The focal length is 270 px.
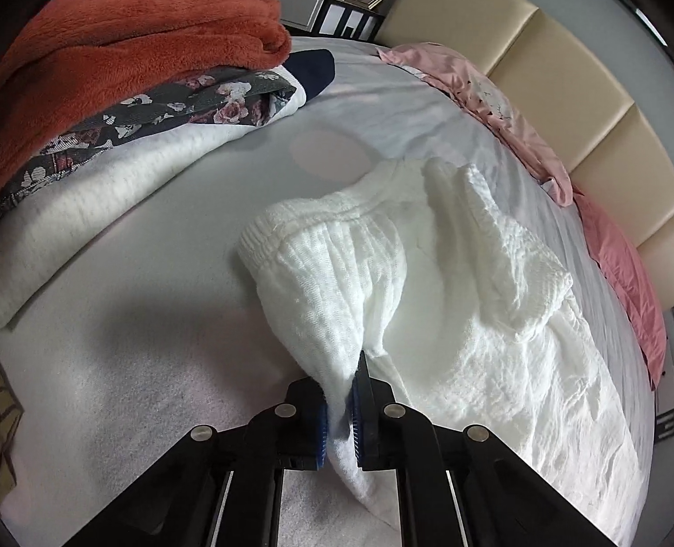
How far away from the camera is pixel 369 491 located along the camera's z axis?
0.088m

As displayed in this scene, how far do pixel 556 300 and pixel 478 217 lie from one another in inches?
2.80

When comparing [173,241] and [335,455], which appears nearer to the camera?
[335,455]

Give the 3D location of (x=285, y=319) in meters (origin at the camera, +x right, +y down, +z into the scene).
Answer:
(-0.018, 0.016, 0.091)

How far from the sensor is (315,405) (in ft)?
0.261

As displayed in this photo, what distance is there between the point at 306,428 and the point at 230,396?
0.045 meters

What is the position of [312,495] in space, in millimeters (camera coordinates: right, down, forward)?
(-10, 94, 86)

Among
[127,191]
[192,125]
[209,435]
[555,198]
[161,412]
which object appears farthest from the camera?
[555,198]

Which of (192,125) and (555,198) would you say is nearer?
(192,125)

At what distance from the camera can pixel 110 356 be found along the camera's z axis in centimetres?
8.4

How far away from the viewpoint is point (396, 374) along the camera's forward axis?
0.121 m

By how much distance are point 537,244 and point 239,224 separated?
0.191 meters

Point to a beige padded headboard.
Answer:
[573,102]

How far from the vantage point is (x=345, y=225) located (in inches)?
4.58

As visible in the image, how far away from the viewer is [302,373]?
4.52 inches

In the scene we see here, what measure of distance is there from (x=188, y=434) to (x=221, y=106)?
0.526ft

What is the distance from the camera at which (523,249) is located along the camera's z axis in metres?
0.139

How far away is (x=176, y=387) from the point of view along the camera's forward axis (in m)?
0.091
